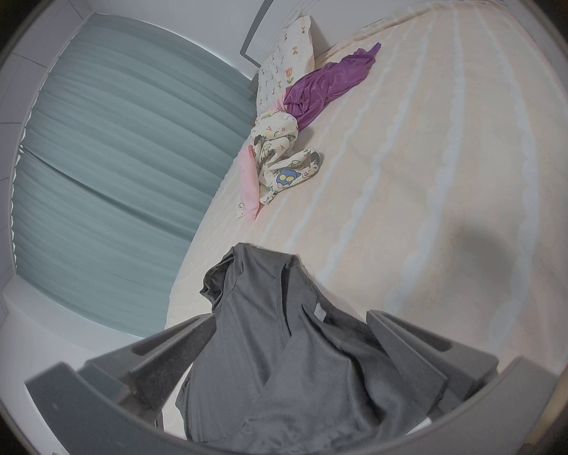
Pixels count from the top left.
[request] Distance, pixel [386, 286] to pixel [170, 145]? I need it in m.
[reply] 1.672 metres
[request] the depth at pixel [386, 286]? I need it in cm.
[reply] 11.6 centimetres
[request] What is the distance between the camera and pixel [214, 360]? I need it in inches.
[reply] 10.0 inches
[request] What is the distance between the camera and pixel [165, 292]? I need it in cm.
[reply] 156.7 centimetres
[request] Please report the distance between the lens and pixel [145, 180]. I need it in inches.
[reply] 46.0 inches
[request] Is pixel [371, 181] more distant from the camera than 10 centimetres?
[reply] Yes
